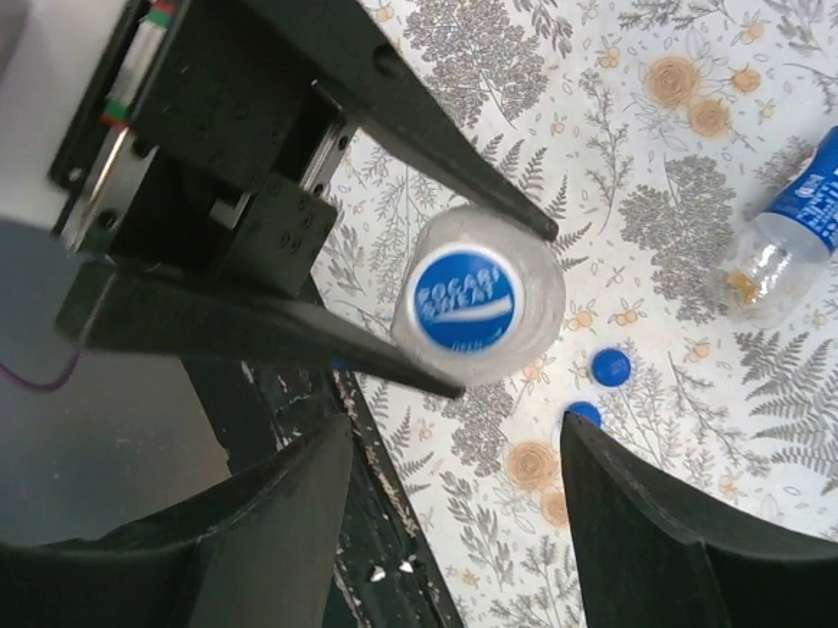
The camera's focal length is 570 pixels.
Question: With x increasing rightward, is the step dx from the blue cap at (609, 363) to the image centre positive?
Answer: No

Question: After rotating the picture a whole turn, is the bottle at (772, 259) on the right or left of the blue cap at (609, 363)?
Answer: Right

